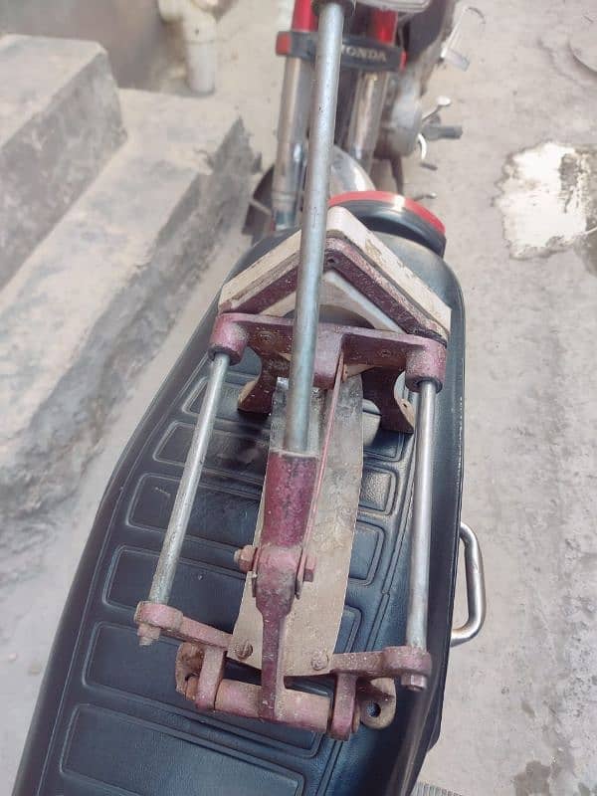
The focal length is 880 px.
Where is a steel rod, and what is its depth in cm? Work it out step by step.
Location: (189, 485)
Endpoints: (149, 642), (223, 355)
Span in pixels = √((223 − 149)² + (642 − 355)²) = 296 px
Physical span ≈ 21.7 cm
Distance from the camera = focal length × physical span ÷ span in pixels = 880 × 21.7 ÷ 296 = 64.5 cm
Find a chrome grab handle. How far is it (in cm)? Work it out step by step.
Location: (472, 589)
Endpoints: (468, 525), (470, 640)
Span in pixels = √((470 − 468)² + (640 − 525)²) = 115 px
Physical span ≈ 10.7 cm
Distance from the camera = focal length × physical span ÷ span in pixels = 880 × 10.7 ÷ 115 = 81.9 cm
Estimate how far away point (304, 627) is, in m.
0.66
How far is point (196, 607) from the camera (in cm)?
71.2
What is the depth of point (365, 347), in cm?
71.3
